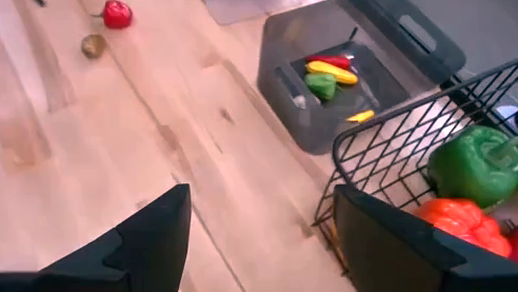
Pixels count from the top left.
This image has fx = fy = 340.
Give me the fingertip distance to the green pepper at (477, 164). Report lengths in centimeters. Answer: 28.6 cm
